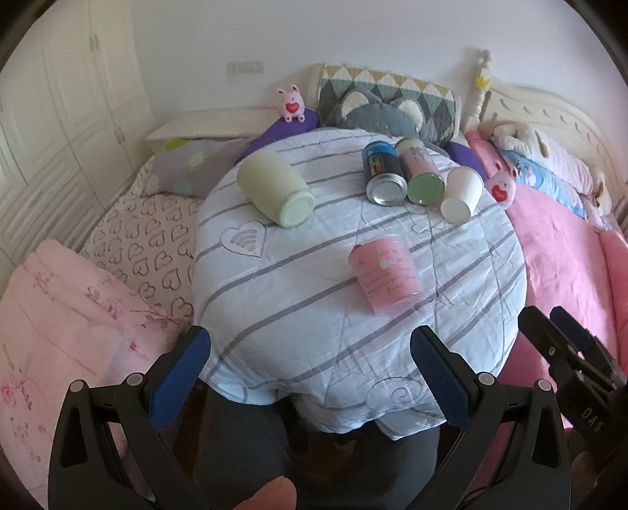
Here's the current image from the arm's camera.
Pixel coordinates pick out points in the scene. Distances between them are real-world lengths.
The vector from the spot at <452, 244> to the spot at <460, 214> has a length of 0.05 metres.
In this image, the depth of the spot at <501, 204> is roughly 0.55 metres.
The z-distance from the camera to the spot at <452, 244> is 0.31 metres.
